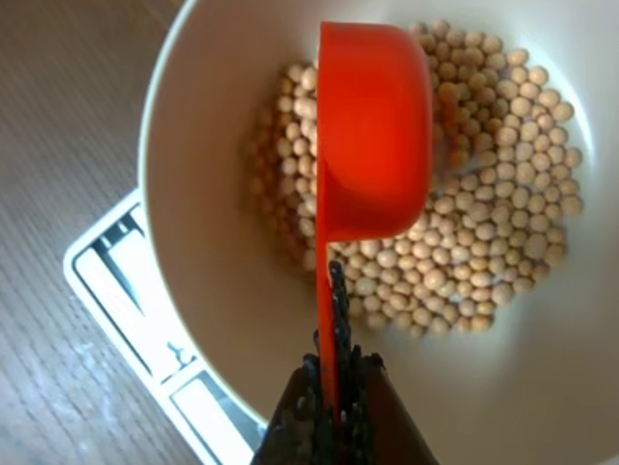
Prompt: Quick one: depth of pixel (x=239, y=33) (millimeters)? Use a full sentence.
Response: The z-distance from the camera to pixel (x=239, y=33) is 154 mm.

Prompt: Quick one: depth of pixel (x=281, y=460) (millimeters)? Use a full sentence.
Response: The z-distance from the camera to pixel (x=281, y=460) is 65 mm.

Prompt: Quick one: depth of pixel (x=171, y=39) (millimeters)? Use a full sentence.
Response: The z-distance from the camera to pixel (x=171, y=39) is 136 mm.

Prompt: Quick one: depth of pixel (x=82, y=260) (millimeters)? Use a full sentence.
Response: The z-distance from the camera to pixel (x=82, y=260) is 234 mm.

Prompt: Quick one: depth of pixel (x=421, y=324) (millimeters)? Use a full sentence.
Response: The z-distance from the camera to pixel (x=421, y=324) is 193 mm.

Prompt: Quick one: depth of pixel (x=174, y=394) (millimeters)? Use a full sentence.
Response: The z-distance from the camera to pixel (x=174, y=394) is 233 mm.

